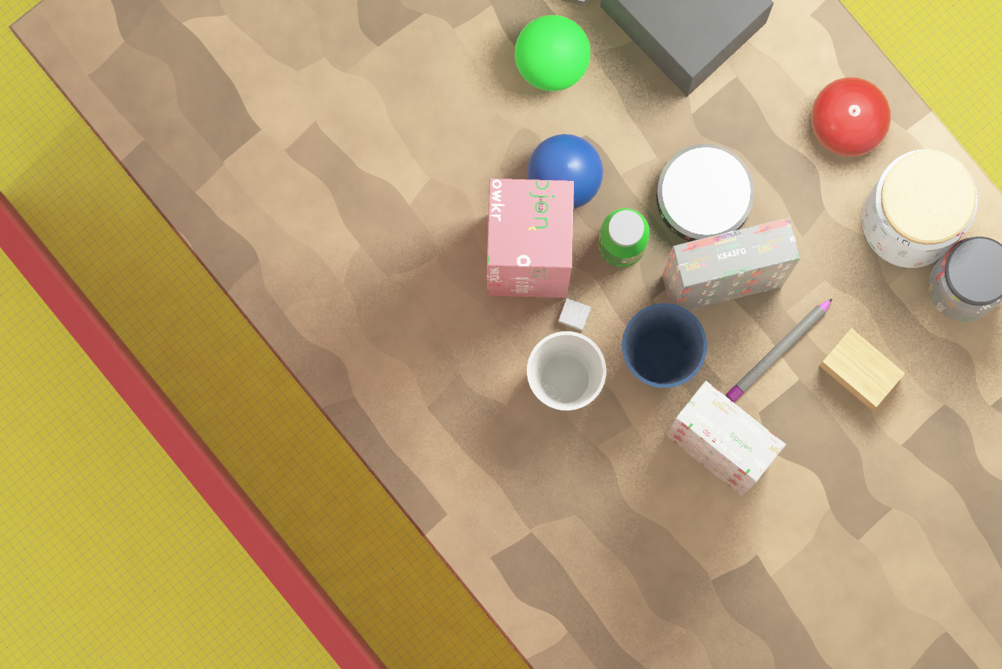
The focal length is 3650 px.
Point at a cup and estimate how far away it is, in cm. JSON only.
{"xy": [664, 345], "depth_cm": 320.7}
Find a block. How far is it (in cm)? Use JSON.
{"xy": [862, 369], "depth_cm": 317.3}
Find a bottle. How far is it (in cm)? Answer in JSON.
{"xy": [623, 237], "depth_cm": 312.3}
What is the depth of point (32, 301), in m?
3.851
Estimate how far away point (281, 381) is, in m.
3.843
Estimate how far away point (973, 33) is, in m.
3.885
